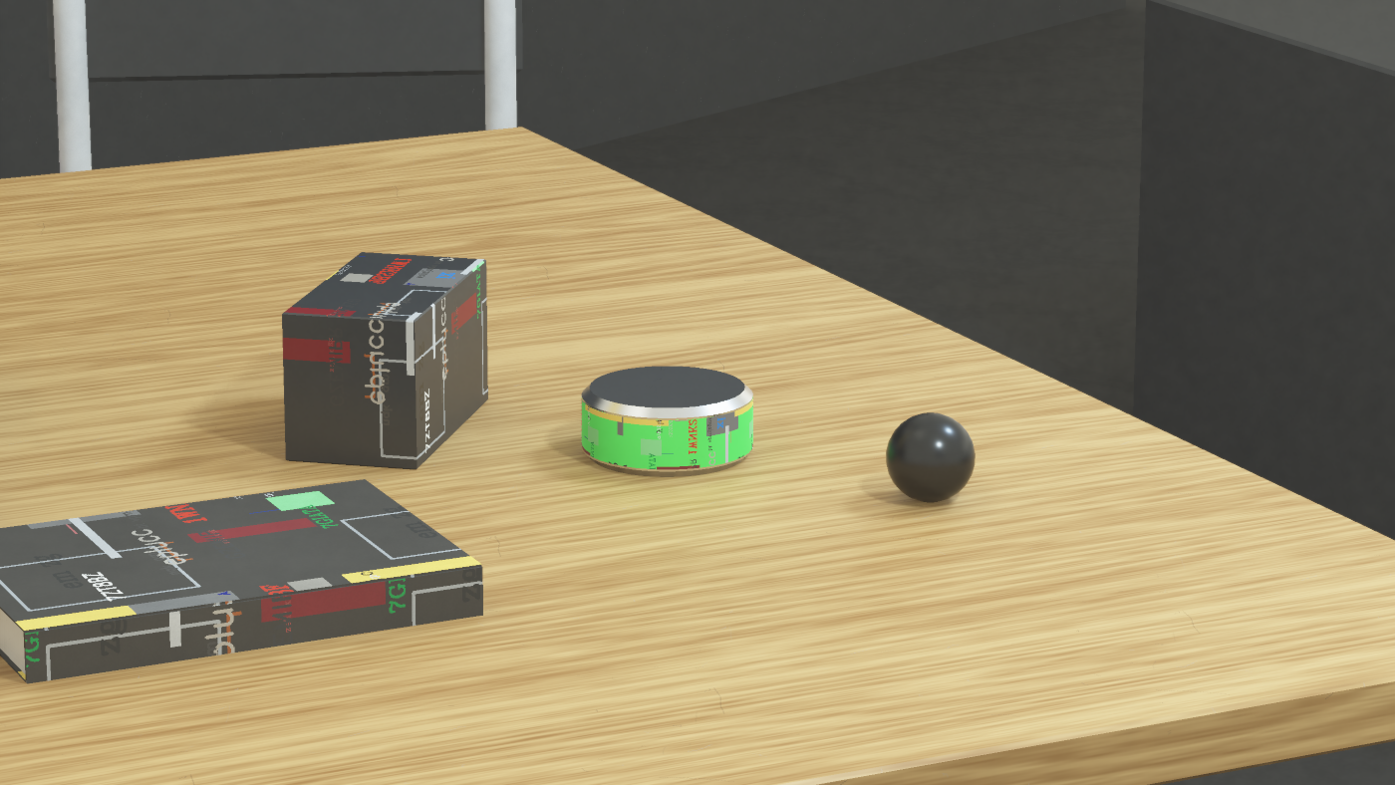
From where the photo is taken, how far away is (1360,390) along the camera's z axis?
4.201 metres

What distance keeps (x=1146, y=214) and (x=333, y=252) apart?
2.169m

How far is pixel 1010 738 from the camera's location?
1695mm

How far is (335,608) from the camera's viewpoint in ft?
5.936

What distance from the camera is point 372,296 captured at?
2077 millimetres

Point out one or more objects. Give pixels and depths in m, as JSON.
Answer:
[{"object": "box", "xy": [385, 360], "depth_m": 2.041}, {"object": "book", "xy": [222, 579], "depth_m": 1.816}]

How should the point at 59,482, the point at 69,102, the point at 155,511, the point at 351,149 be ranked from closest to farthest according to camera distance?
the point at 155,511
the point at 59,482
the point at 351,149
the point at 69,102

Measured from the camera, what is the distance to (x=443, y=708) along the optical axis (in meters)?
1.728

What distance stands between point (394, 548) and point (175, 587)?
0.106m

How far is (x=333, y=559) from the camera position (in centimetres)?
184.3

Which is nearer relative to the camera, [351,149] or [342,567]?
[342,567]

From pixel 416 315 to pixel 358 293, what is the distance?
5.3cm

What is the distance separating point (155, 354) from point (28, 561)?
43.1 cm

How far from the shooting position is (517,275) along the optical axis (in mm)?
2427

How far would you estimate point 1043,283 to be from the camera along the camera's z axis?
17.174ft

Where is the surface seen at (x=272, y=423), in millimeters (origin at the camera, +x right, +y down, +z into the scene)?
(-216, 16, 2131)

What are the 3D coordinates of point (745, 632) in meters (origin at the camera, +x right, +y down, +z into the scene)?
(0.021, 0.104, 1.821)

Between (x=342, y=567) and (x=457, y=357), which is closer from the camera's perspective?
(x=342, y=567)
